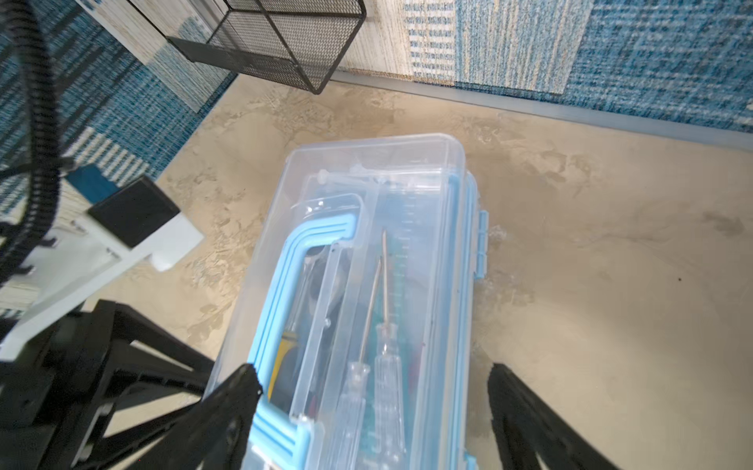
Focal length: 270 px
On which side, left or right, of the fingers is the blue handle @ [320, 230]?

Left.

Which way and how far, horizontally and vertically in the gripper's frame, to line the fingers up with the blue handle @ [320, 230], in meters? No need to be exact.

0.03 meters left; 0.02 meters up.

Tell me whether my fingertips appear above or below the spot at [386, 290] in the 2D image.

Below.

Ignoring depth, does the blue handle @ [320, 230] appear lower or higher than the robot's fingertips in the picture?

Higher.

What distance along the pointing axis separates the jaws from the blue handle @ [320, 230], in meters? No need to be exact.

0.07 meters.

